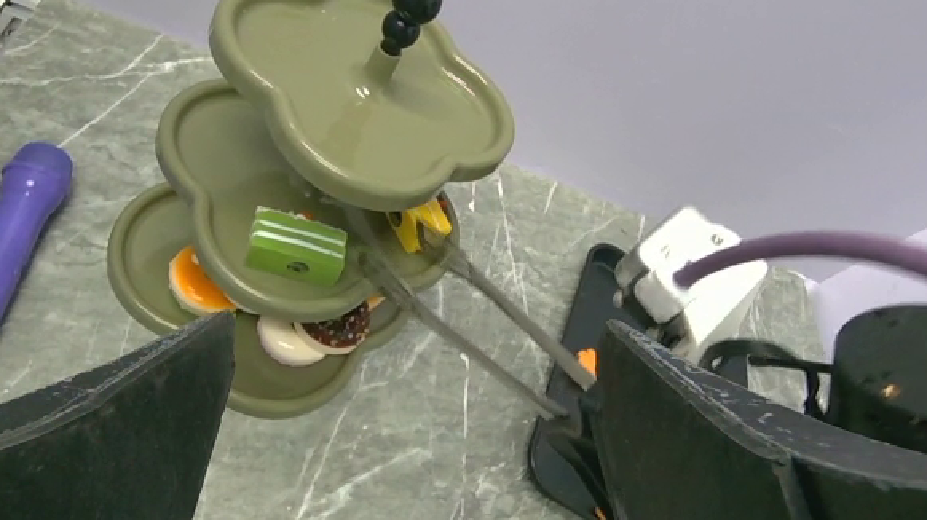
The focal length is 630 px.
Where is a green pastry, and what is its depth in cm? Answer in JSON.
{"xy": [295, 244], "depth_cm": 42.3}
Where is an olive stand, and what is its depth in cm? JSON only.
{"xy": [313, 61], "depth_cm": 39.3}
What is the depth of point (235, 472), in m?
0.497
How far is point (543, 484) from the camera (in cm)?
59.9
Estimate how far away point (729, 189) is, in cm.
84.9
